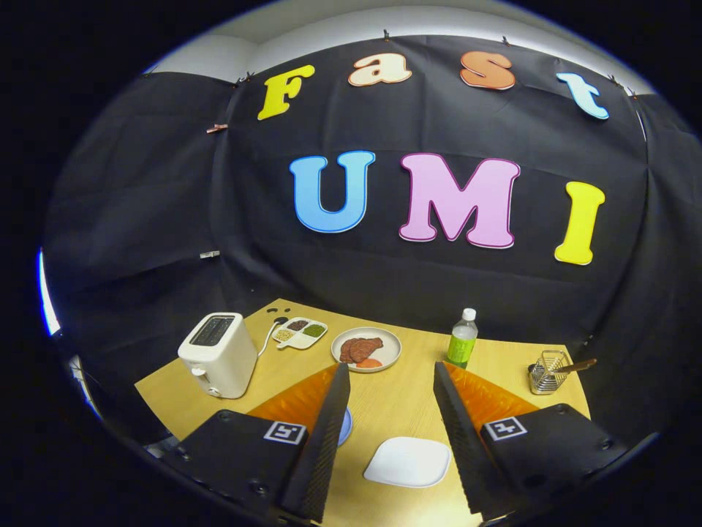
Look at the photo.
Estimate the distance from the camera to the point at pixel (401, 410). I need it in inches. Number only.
16.8
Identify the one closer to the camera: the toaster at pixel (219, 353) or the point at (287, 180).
toaster at pixel (219, 353)
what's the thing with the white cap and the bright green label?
a plastic drink bottle
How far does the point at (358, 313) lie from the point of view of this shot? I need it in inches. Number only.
35.9
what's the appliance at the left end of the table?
it's a white toaster.
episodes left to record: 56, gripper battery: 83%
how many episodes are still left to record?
there are 56 episodes left to record.
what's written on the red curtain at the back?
the curtain is actually black, and the letters on it spell "fast umi".
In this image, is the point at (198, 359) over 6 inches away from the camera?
Yes
